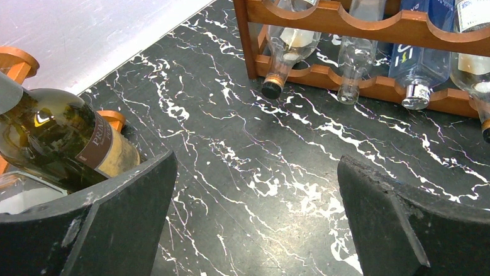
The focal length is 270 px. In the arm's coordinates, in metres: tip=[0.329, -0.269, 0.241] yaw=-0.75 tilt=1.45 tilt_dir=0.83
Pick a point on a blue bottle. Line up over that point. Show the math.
Blue bottle: at (418, 71)
Where the gripper would land: (272, 239)
Gap right in the picture ≈ 0.209 m
Gap up in the picture ≈ 0.201 m
Picture right, in the arm's axes = (cos(yaw), sin(yaw)) = (cos(-0.75), sin(-0.75)) = (0.732, -0.682)
Picture up, in the arm's axes = (-sin(yaw), cos(yaw)) = (0.682, 0.732)
Move = gap right · picture right + gap up · picture up = 0.209 · (0.732, -0.682) + 0.201 · (0.682, 0.732) = (0.290, 0.005) m
Goal = tip + move = (0.329, -0.269) + (0.290, 0.005) = (0.619, -0.264) m
Distance to move = √(0.290² + 0.005²) = 0.290 m
Already lined up (within 0.02 m)? 0.290 ≥ 0.02, so no
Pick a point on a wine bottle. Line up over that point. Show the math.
Wine bottle: at (59, 143)
Where the gripper would land: (272, 239)
Gap right in the picture ≈ -0.163 m
Gap up in the picture ≈ 0.040 m
Picture right, in the arm's axes = (cos(yaw), sin(yaw)) = (cos(-0.75), sin(-0.75)) = (0.732, -0.682)
Picture up, in the arm's axes = (-sin(yaw), cos(yaw)) = (0.682, 0.732)
Move = gap right · picture right + gap up · picture up = -0.163 · (0.732, -0.682) + 0.040 · (0.682, 0.732) = (-0.092, 0.140) m
Goal = tip + move = (0.329, -0.269) + (-0.092, 0.140) = (0.237, -0.129) m
Distance to move = √((-0.092)² + 0.140²) = 0.168 m
Already lined up (within 0.02 m)? 0.168 ≥ 0.02, so no
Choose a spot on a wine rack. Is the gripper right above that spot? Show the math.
Wine rack: at (18, 65)
Where the gripper would land: (272, 239)
Gap right in the picture ≈ -0.286 m
Gap up in the picture ≈ 0.163 m
Picture right, in the arm's axes = (cos(yaw), sin(yaw)) = (cos(-0.75), sin(-0.75)) = (0.732, -0.682)
Picture up, in the arm's axes = (-sin(yaw), cos(yaw)) = (0.682, 0.732)
Move = gap right · picture right + gap up · picture up = -0.286 · (0.732, -0.682) + 0.163 · (0.682, 0.732) = (-0.098, 0.314) m
Goal = tip + move = (0.329, -0.269) + (-0.098, 0.314) = (0.231, 0.045) m
Distance to move = √((-0.098)² + 0.314²) = 0.329 m
Lined up (within 0.02 m)? 0.329 ≥ 0.02, so no
